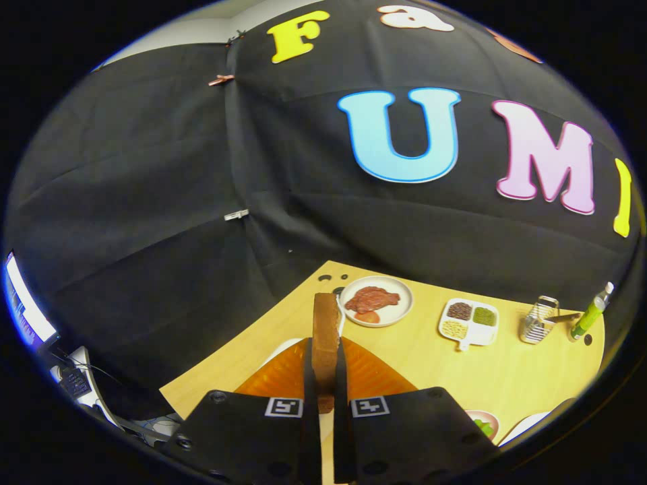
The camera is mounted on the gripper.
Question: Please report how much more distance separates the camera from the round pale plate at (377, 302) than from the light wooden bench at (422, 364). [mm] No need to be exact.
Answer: around 195mm

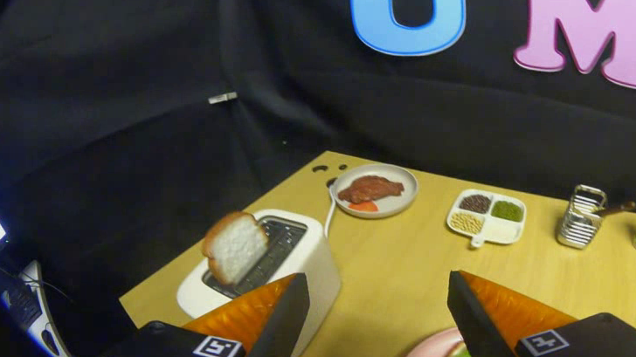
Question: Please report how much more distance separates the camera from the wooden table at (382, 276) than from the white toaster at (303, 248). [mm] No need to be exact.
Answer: around 119mm

